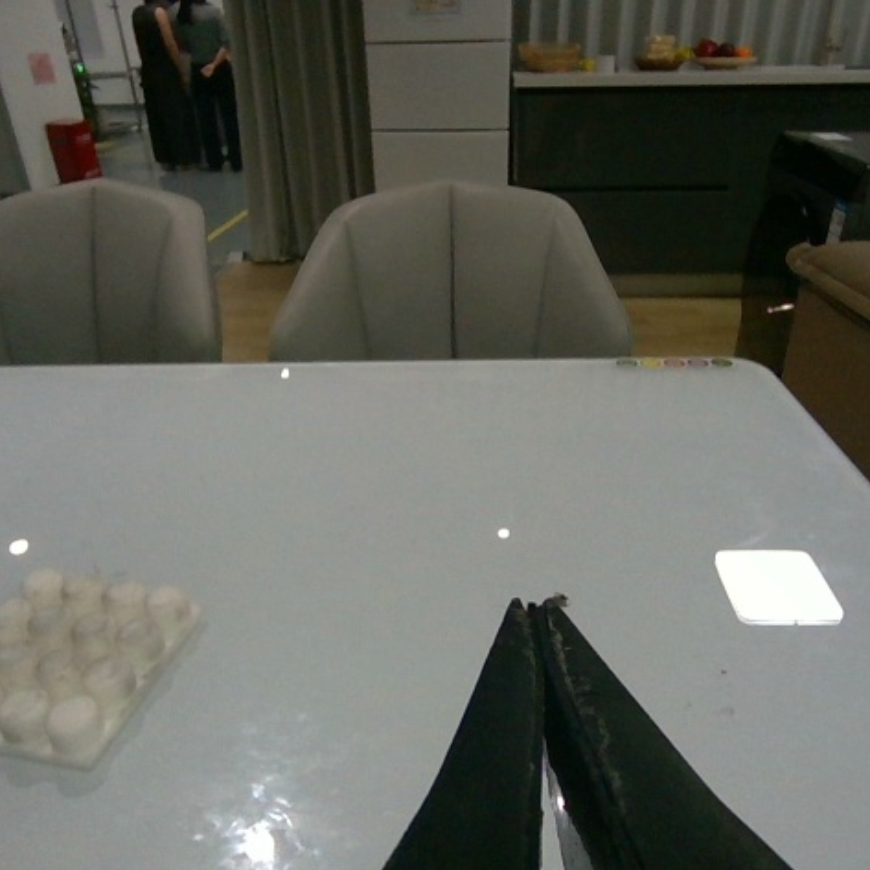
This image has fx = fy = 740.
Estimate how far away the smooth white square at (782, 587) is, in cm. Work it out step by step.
Physical span ≈ 7.5 cm
Edge pixels: (725, 587), (828, 587)
Span in pixels = 828 - 725 = 103 px
Distance from the camera = focal length × physical span / span in pixels = 740 × 7.5 / 103 = 53.9 cm
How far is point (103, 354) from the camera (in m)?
1.09
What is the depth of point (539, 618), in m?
0.09
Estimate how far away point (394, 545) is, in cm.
58.6
